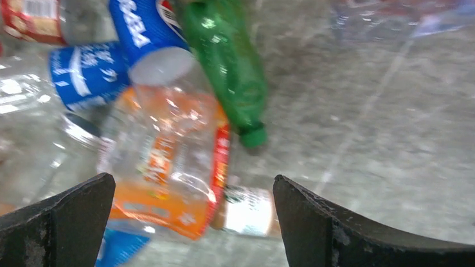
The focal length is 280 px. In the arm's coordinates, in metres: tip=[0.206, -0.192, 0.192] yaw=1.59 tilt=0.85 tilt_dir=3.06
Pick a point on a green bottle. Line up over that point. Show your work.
Green bottle: at (213, 15)
Spot straight below the gripper: (184, 159)
Offset right in the picture ≈ 0.026 m
Offset up in the picture ≈ 0.136 m
Picture right, in the arm's axes = (cos(yaw), sin(yaw)) = (cos(1.59), sin(1.59)) = (-0.019, 1.000)
Picture up, in the arm's axes = (-sin(yaw), cos(yaw)) = (-1.000, -0.019)
Move = offset right * picture right + offset up * picture up = 0.026 * (-0.019, 1.000) + 0.136 * (-1.000, -0.019) = (-0.136, 0.023) m
New position = tip + move = (0.206, -0.192) + (-0.136, 0.023) = (0.070, -0.169) m
Length of the move = sqrt((-0.136)^2 + 0.023^2) = 0.138 m
Lined up already (within 0.02 m)? 0.138 >= 0.02, so no
